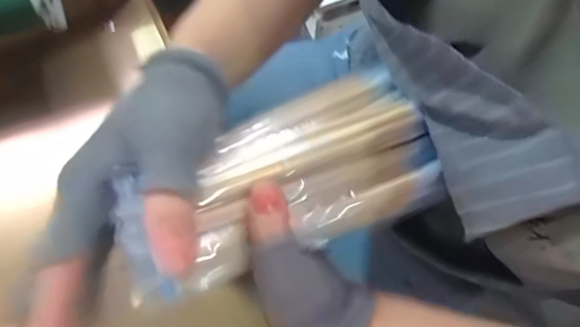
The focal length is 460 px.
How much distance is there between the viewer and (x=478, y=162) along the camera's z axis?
9.48 inches

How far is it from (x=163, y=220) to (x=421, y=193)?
6.76 inches

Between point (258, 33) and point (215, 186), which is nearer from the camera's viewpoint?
point (215, 186)

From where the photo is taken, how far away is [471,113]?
0.235 metres

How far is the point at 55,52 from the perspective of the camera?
48.4cm

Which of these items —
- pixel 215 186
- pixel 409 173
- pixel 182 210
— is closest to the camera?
pixel 182 210

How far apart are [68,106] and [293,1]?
0.324 meters

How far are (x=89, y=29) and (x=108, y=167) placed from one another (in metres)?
0.346

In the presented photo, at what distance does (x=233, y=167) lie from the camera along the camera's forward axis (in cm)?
22.6

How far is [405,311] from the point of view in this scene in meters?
0.298

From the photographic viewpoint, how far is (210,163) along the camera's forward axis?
9.04 inches

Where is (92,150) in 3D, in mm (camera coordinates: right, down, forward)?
(-95, -6, 219)

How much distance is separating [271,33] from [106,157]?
147mm

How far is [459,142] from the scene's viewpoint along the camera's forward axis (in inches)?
9.87

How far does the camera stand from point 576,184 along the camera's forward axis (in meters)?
0.193

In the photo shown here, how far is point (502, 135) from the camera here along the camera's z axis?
22.3cm

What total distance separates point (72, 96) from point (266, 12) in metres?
0.308

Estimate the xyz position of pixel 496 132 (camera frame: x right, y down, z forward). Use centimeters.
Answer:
(10.2, -1.5, 22.6)

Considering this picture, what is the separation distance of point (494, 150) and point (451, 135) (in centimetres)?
3.0

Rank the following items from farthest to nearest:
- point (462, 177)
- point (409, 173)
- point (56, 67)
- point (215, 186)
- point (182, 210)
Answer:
point (56, 67) → point (409, 173) → point (462, 177) → point (215, 186) → point (182, 210)

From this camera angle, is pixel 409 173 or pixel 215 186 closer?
pixel 215 186

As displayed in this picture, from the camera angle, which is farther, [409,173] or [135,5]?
[135,5]

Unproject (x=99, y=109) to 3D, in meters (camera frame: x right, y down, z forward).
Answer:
(-0.220, -0.063, 0.528)
